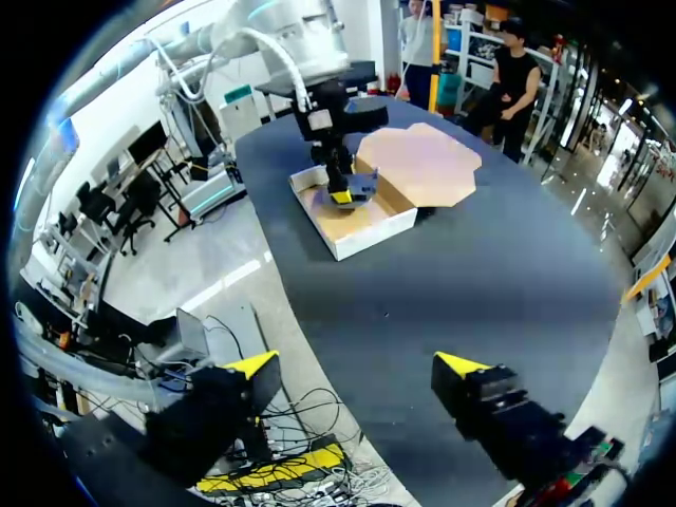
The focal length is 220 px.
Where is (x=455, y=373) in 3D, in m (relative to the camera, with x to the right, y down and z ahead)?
(0.048, 0.048, 0.089)

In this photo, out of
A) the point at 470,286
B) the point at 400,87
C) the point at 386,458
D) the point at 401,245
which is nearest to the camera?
the point at 386,458

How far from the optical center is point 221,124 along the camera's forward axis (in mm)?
2052

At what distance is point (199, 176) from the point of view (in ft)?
4.42

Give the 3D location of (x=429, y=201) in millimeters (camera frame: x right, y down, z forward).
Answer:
(117, -109, 317)

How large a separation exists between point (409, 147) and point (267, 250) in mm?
1150

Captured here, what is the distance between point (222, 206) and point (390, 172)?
70.54 inches

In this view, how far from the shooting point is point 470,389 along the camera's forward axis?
74 millimetres

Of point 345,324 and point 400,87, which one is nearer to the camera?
point 345,324

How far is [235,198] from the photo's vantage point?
1630 mm

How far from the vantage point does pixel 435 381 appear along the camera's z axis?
0.354 feet

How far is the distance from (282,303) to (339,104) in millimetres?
1052

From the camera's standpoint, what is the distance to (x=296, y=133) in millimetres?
588

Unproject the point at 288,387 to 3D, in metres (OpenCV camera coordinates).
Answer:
(-0.298, 0.533, 0.893)

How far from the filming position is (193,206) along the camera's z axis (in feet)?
4.59

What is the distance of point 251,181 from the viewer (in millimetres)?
470

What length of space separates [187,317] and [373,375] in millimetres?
1041

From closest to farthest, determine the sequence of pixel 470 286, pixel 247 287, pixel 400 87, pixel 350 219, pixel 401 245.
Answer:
pixel 470 286
pixel 401 245
pixel 350 219
pixel 247 287
pixel 400 87

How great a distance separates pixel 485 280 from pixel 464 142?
0.48 m

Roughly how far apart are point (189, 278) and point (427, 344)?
1623mm

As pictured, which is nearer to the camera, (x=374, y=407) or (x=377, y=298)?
(x=374, y=407)

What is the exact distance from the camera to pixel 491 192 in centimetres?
39.9
